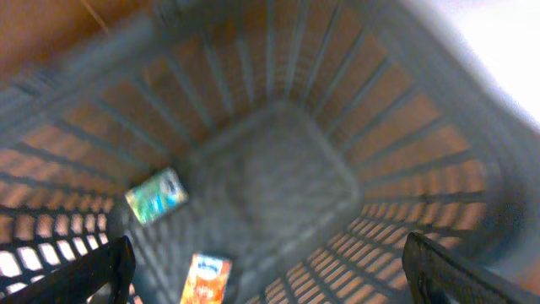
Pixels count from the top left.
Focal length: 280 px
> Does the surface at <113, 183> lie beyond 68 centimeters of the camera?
no
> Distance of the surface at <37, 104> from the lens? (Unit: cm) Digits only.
22.3
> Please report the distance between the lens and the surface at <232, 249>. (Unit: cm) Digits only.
40.7
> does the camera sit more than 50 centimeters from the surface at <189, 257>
no
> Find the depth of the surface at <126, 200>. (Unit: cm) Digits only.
41.7
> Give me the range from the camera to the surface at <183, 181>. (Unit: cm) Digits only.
42.9
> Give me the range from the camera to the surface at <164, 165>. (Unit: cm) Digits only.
42.9
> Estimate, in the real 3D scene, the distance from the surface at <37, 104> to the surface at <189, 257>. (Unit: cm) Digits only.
27.6
